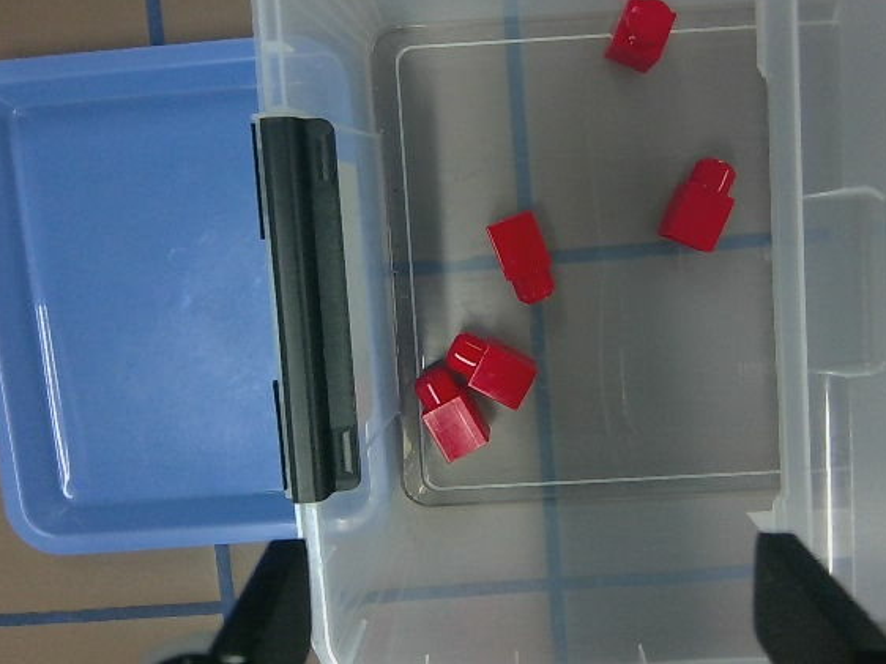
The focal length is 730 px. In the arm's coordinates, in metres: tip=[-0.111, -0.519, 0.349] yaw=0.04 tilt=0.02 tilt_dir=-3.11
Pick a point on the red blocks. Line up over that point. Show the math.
Red blocks: pixel (497, 371)
Going straight down, the gripper lands at: (501, 320)
Error right in the image ≈ -0.003 m
Error up in the image ≈ -0.029 m
Image right, in the arm's axes = (cos(yaw), sin(yaw)) = (cos(0.04), sin(0.04)) = (0.999, 0.040)
Image up, in the arm's axes = (-sin(yaw), cos(yaw)) = (-0.040, 0.999)
Move = error right × image right + error up × image up = -0.003 × (0.999, 0.040) + (-0.029) × (-0.040, 0.999) = (-0.002, -0.029) m
Goal = tip + move = (-0.111, -0.519) + (-0.002, -0.029) = (-0.113, -0.548) m
Length of the move = √((-0.002)² + (-0.029)²) = 0.029 m
Lined up before the move (within 0.02 m)? 0.029 ≥ 0.02, so no
